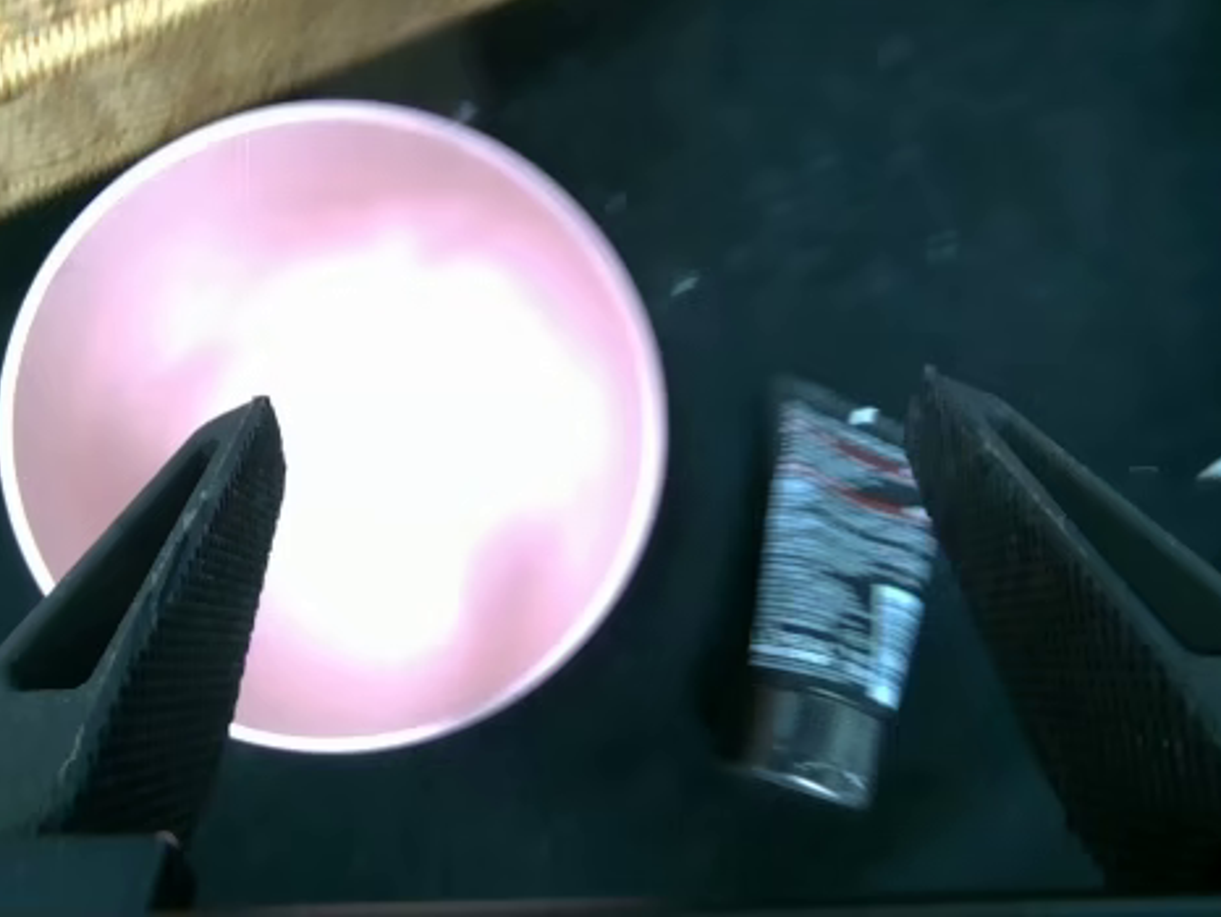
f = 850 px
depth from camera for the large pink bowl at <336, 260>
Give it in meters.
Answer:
About 0.241 m.
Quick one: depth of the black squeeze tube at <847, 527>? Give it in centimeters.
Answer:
About 27.0 cm.
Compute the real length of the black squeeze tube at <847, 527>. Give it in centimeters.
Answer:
About 12.6 cm.
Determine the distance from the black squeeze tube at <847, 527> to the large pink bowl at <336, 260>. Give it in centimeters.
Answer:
About 17.8 cm.
